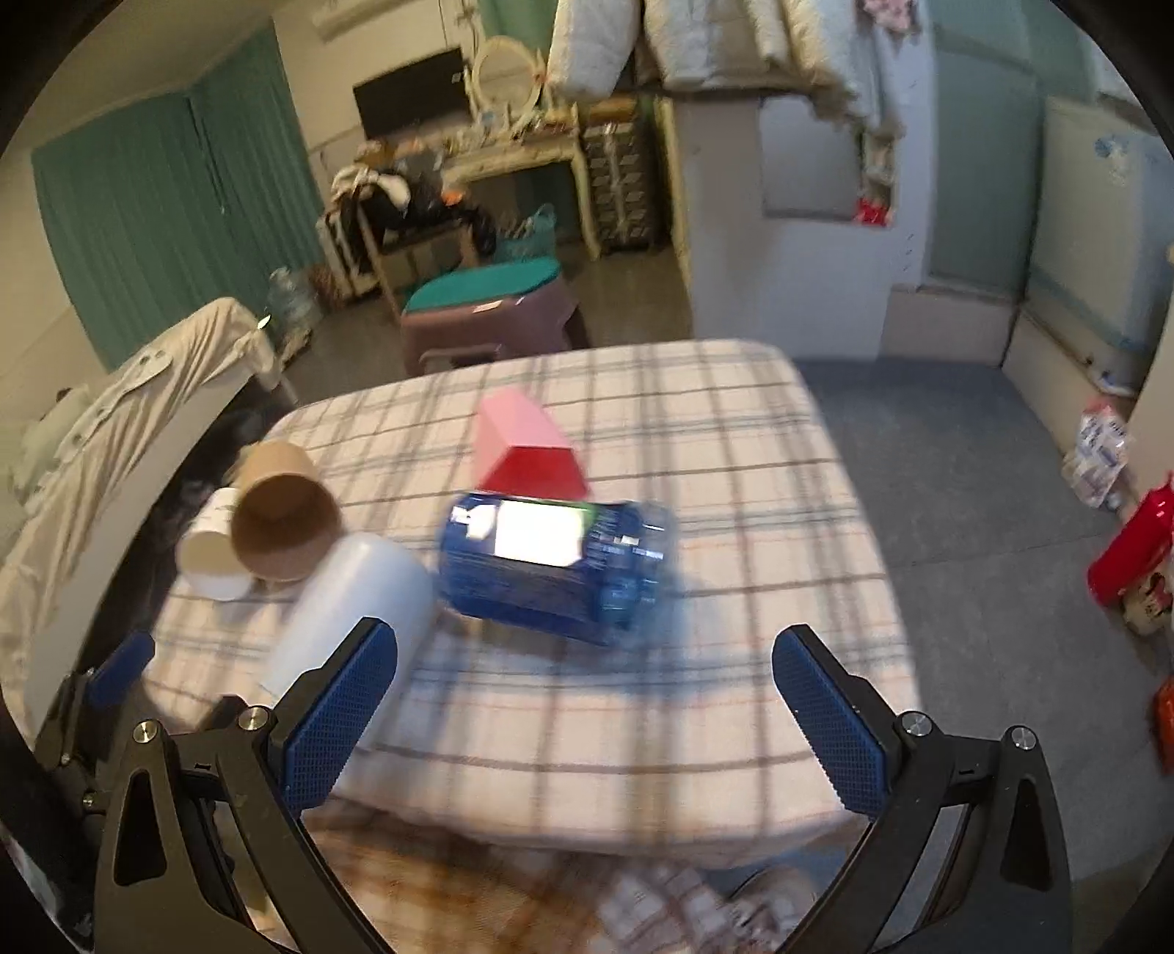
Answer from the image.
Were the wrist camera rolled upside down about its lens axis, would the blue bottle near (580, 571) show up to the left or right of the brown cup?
left
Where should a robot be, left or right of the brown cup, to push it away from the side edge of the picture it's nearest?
left
